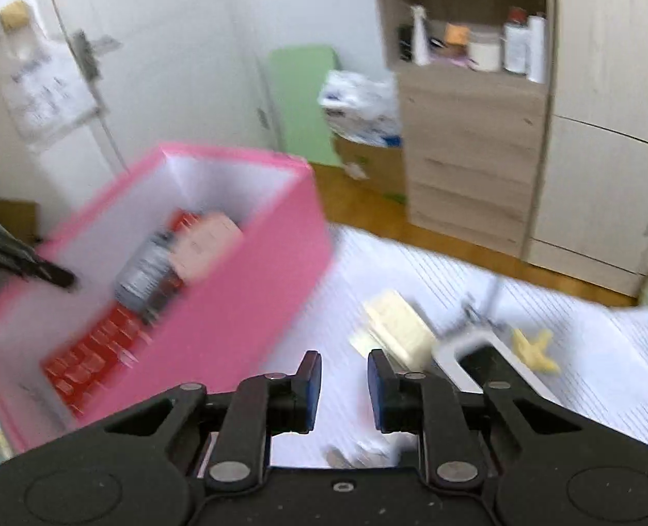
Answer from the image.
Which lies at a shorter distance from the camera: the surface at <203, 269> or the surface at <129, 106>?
the surface at <203, 269>

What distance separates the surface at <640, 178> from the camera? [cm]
70.4 cm

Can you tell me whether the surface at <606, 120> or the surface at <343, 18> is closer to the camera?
the surface at <606, 120>

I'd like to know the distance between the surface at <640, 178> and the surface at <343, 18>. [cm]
116.6 cm

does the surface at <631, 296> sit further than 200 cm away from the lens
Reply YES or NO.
NO

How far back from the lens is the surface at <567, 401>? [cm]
22.2 cm

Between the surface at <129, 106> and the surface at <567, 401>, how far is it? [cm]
149.6 cm

